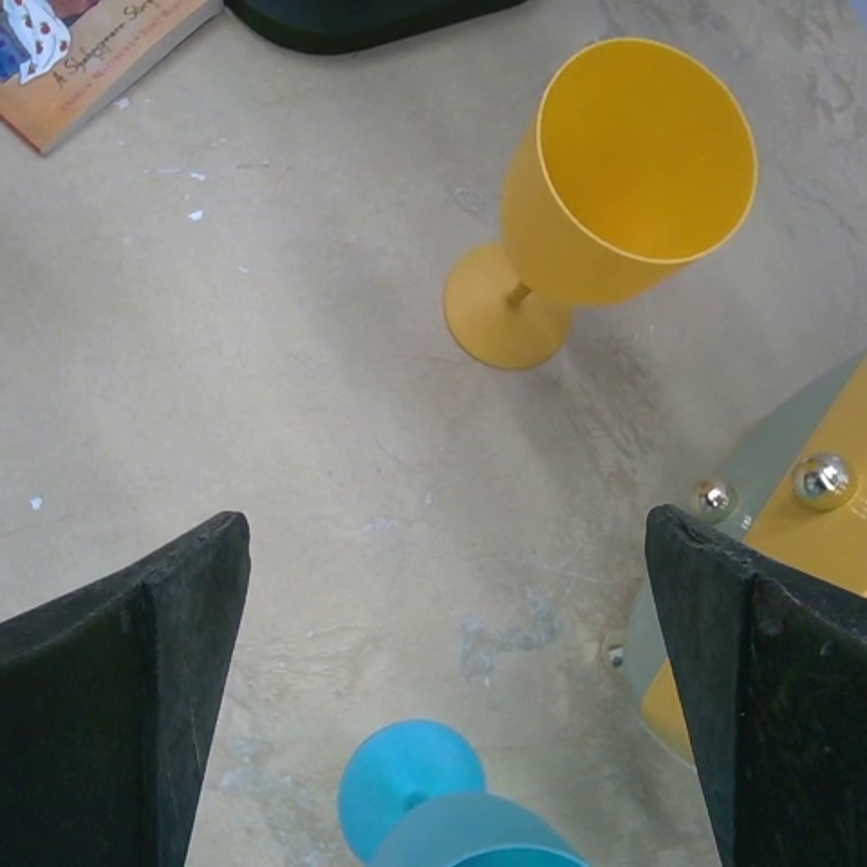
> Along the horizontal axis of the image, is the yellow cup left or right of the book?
Right.
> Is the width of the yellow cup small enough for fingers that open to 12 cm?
Yes.
